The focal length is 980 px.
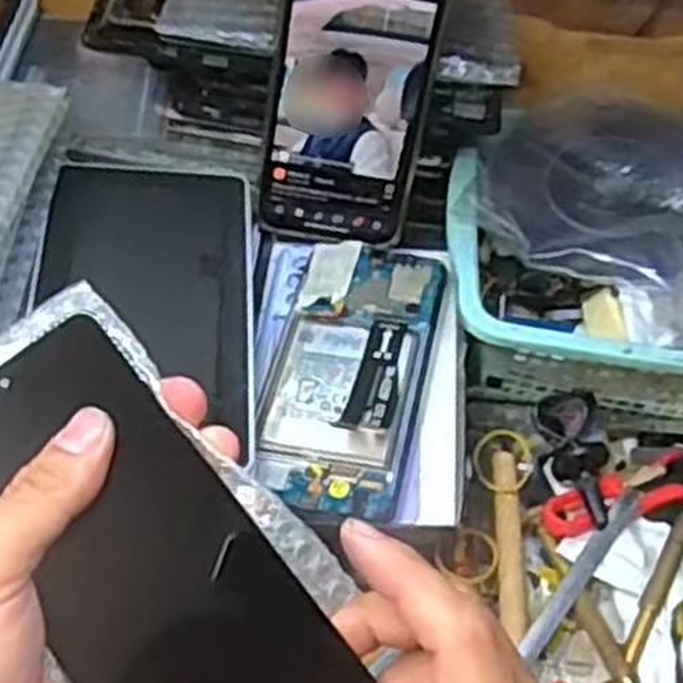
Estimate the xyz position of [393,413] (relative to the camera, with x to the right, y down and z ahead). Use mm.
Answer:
(22, 31, 428)

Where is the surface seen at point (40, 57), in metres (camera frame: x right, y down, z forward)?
(-0.160, -0.151, 0.525)

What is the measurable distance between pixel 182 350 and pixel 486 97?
0.678 ft

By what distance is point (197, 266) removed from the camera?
473 mm

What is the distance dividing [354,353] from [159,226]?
0.378 ft

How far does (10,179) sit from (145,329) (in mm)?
87

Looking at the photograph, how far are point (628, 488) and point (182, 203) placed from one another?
0.252 meters

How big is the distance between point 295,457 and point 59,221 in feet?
0.529

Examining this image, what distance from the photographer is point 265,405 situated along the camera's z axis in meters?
0.437

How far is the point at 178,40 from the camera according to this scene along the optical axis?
1.534 ft

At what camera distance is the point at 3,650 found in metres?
0.271

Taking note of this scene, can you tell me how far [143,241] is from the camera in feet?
1.546

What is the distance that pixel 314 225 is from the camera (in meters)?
0.503

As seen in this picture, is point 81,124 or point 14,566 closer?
point 14,566

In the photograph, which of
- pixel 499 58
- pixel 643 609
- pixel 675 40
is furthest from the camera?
pixel 675 40

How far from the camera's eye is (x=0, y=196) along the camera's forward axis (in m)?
0.401

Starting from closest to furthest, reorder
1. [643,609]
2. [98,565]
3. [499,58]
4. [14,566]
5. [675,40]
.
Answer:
[14,566] → [643,609] → [499,58] → [675,40] → [98,565]

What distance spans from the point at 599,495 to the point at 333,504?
0.400ft

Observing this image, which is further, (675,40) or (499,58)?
(675,40)

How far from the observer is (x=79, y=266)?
1.498 ft

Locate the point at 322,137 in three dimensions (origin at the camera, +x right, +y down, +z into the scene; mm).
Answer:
(-9, -99, 477)

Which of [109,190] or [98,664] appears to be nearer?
[109,190]

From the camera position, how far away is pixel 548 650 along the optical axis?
16.57 inches
